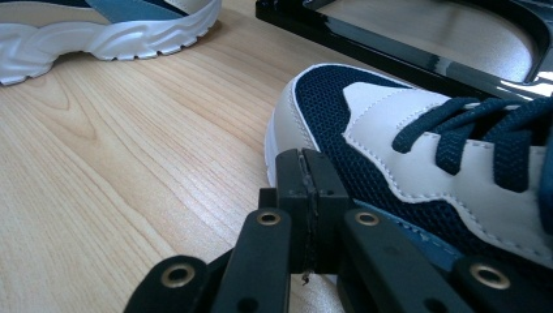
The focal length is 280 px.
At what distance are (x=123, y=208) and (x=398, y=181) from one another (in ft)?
0.408

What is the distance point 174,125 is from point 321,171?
0.119 metres

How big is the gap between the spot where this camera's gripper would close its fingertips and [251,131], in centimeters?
6.8

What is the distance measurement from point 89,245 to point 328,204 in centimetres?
11.1

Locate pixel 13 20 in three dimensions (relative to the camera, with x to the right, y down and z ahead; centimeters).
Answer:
(-16.9, -8.8, 18.3)

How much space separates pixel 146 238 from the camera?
0.415ft

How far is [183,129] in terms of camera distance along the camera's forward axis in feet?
0.567

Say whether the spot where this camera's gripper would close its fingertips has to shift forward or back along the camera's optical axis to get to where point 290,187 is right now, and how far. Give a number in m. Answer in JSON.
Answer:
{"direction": "back", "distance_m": 0.031}

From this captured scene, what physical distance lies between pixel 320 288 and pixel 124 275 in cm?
7.9

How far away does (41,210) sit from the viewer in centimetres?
13.5

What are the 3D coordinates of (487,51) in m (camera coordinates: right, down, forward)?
(0.181, -0.089, 0.241)

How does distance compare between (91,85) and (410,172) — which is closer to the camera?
(410,172)

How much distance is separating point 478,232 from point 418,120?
0.044 meters

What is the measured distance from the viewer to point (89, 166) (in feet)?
0.503

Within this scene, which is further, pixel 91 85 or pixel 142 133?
pixel 91 85

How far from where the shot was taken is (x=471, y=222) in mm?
87

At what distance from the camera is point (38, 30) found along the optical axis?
192 mm

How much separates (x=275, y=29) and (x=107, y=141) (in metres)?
0.176

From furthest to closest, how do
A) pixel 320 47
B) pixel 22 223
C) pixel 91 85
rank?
1. pixel 320 47
2. pixel 91 85
3. pixel 22 223

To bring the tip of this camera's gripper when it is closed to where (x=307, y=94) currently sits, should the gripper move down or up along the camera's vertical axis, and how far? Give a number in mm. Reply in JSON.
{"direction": "up", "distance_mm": 33}

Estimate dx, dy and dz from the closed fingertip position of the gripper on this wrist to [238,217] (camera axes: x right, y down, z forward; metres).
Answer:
(-0.027, 0.022, 0.022)

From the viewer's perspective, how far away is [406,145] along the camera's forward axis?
10.4 cm

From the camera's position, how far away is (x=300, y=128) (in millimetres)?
105

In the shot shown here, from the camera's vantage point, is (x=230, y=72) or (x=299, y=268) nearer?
(x=299, y=268)

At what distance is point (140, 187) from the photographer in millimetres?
145

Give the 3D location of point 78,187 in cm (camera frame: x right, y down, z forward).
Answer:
(-10.1, 1.6, 14.4)

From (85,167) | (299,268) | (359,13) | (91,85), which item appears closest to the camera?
(299,268)
